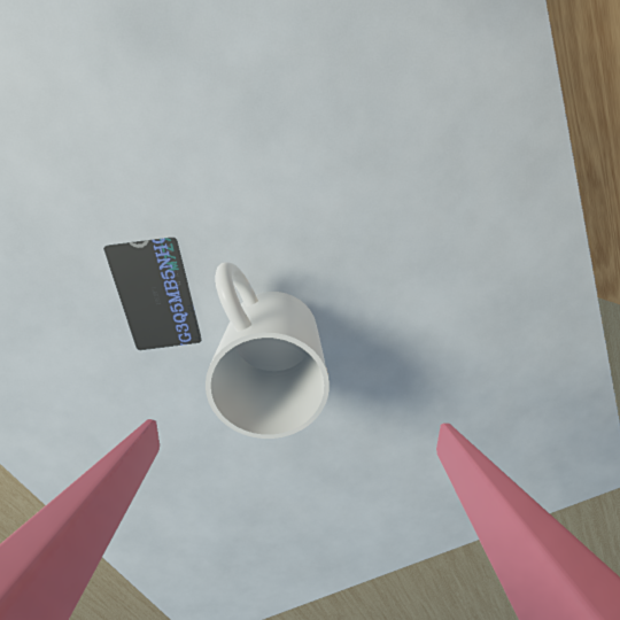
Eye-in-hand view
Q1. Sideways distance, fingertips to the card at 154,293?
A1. left: 4.4 inches

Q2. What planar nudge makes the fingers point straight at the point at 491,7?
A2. right: 4.6 inches, up: 7.8 inches

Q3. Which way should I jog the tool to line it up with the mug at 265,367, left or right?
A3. left

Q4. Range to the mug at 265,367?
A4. about 10.5 inches

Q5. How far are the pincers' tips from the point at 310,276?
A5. about 5.8 inches

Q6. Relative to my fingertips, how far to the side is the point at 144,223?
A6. left: 4.4 inches

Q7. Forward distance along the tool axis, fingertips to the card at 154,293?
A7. about 5.4 inches

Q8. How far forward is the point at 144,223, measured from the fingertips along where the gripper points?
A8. about 5.4 inches

